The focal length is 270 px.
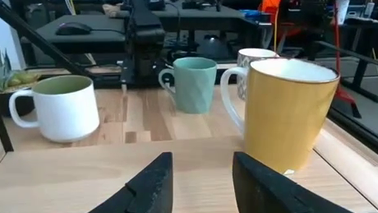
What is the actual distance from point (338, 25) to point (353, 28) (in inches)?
12.57

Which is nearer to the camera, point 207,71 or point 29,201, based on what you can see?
point 29,201

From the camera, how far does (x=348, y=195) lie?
0.28 metres

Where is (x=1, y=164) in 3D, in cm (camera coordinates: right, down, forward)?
(-22.8, 7.1, 31.2)

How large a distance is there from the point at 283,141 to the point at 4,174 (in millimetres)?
317

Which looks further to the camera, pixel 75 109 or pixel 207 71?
pixel 207 71

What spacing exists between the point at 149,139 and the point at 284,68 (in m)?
0.25

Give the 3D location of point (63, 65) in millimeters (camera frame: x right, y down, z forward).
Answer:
(-304, -99, 640)

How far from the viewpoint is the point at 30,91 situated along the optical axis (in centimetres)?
42.1

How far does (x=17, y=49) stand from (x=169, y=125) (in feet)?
8.04

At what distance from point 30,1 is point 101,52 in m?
2.66

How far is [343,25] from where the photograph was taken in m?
2.40

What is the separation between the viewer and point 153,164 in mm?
91

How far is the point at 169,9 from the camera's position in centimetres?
101.6

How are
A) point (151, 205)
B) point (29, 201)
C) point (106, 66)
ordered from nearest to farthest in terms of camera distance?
point (151, 205), point (29, 201), point (106, 66)

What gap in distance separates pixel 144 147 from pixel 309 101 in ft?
0.68

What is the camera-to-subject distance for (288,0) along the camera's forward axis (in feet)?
7.12

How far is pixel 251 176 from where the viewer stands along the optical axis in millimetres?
84

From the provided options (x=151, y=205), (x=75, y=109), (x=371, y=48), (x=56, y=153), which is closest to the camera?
(x=151, y=205)

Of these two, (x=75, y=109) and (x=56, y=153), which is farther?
(x=75, y=109)

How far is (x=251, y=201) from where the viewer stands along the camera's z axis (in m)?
0.09

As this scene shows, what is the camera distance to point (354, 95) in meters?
2.96

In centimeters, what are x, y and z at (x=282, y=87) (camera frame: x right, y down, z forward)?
(9.0, -1.8, 26.3)
